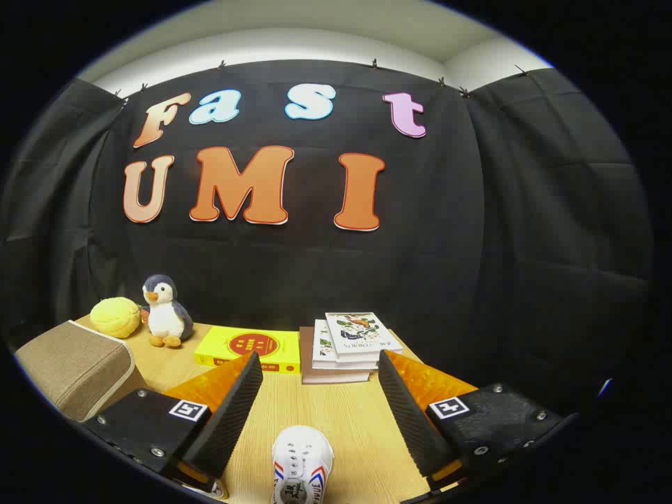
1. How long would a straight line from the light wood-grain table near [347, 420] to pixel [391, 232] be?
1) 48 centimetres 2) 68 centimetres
2)
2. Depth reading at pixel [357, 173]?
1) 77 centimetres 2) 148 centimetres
1)
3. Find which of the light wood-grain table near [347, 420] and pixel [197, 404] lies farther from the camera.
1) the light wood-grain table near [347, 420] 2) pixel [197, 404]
1)
